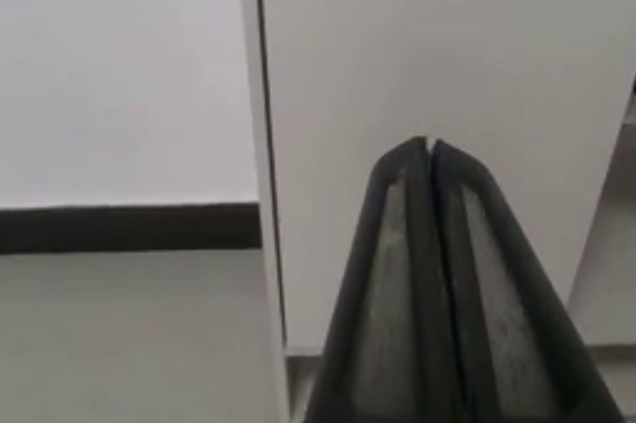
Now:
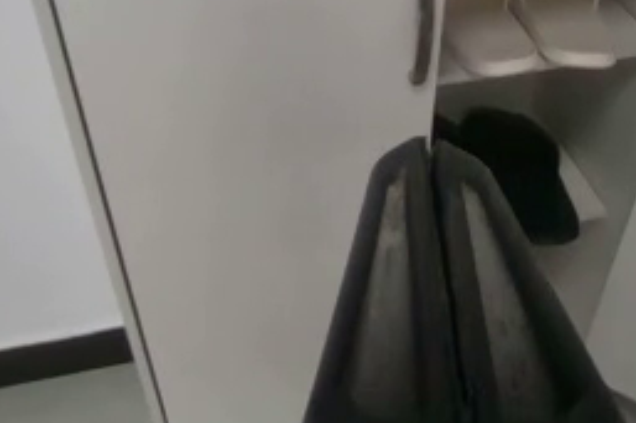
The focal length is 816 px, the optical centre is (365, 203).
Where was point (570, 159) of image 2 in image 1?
out of view
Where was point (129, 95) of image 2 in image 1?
out of view
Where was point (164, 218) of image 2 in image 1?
out of view
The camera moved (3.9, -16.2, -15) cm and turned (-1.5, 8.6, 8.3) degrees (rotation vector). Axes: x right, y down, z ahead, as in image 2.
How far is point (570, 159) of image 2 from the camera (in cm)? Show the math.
Match in image 1: out of view, so can't triangulate
Estimated depth: about 96.3 cm
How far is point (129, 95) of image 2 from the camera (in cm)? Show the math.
Match in image 1: out of view, so can't triangulate
Estimated depth: about 52.3 cm
